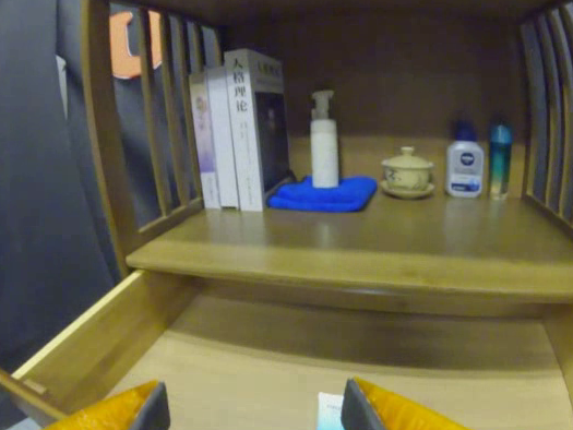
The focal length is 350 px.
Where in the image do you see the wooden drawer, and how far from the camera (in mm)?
(80,342), 266 mm

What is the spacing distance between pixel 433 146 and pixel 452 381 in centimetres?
41.6

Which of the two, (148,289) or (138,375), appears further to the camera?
(148,289)

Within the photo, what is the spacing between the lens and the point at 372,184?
0.565m

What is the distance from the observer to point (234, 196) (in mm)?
514

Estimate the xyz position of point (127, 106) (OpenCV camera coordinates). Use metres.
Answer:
(-0.498, -0.412, 0.994)

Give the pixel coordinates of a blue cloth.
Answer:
[323, 195]

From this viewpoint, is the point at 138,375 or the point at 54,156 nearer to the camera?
the point at 138,375

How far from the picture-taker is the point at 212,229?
1.438 ft

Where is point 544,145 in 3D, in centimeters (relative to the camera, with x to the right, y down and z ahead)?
(39.1, -13.2, 41.4)

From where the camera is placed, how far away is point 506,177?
1.642ft

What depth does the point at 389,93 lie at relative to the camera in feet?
1.756

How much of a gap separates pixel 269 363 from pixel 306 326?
79 mm

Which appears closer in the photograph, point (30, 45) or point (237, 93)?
point (237, 93)

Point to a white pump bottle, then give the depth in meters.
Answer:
(324, 140), 0.552 meters

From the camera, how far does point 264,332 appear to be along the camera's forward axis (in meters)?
0.398

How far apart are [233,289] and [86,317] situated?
0.235 meters

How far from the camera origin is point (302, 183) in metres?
0.583

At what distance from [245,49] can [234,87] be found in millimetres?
66

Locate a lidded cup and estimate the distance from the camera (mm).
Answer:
(407, 174), 498 mm

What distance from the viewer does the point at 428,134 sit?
1.763 ft
